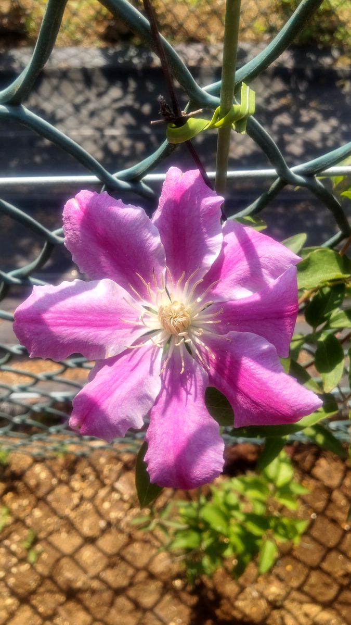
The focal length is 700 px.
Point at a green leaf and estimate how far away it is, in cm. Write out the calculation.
Pixel: (144, 480)
Edges: (143, 442), (148, 505)
Apparent size = sqrt((148 - 143)^2 + (505 - 442)^2) = 63 px
True size ≈ 2.9 cm
Depth = focal length * true size / apparent size = 700 * 2.9 / 63 = 32.2 cm
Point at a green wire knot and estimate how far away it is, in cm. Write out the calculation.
Pixel: (215, 121)
Edges: (167, 138), (254, 104)
Apparent size = sqrt((254 - 167)^2 + (138 - 104)^2) = 93 px
True size ≈ 3.3 cm
Depth = focal length * true size / apparent size = 700 * 3.3 / 93 = 24.8 cm
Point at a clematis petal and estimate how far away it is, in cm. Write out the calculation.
Pixel: (182, 430)
Edges: (185, 354), (185, 488)
Apparent size = 488 - 354 = 134 px
True size ≈ 5.2 cm
Depth = focal length * true size / apparent size = 700 * 5.2 / 134 = 27.2 cm
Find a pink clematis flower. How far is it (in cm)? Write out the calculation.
Pixel: (171, 325)
Edges: (103, 192), (221, 467)
Apparent size = sqrt((221 - 103)^2 + (467 - 192)^2) = 299 px
True size ≈ 11.8 cm
Depth = focal length * true size / apparent size = 700 * 11.8 / 299 = 27.6 cm
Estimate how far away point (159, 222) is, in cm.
27.6
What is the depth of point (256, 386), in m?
0.27
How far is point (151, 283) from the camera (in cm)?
29.0
